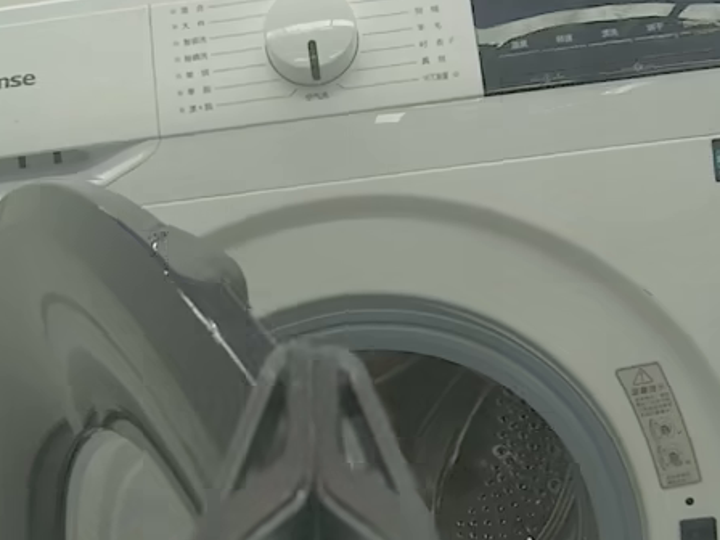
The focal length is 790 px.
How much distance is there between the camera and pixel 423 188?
0.451 m

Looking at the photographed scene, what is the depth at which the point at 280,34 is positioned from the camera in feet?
1.460

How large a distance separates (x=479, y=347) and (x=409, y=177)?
0.346ft

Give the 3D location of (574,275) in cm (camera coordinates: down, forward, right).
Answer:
(0.4, 45.9, 12.1)

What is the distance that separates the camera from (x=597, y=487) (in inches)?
18.44

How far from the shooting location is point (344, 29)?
1.458 ft

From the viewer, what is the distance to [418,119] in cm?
45.3

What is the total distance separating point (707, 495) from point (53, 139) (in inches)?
17.13

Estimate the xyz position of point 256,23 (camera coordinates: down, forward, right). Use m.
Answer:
(-0.141, 0.454, -0.060)

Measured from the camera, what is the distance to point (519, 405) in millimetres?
480

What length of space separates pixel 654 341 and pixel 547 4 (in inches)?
7.93

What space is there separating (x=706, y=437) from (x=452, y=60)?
0.860 ft

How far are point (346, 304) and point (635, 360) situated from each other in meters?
0.169

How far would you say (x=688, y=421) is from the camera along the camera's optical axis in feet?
1.539

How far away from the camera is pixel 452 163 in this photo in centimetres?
45.2

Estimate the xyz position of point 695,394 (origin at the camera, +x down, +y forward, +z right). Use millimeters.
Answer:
(72, 465, 191)

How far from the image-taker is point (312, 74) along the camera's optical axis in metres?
0.445
